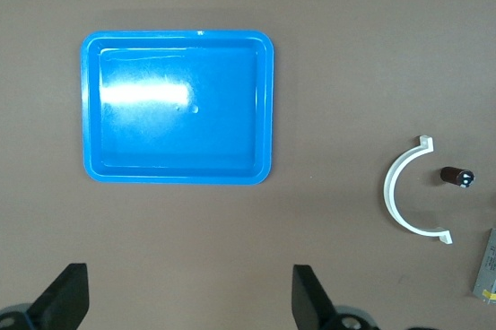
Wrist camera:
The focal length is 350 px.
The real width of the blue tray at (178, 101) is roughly 34 centimetres.
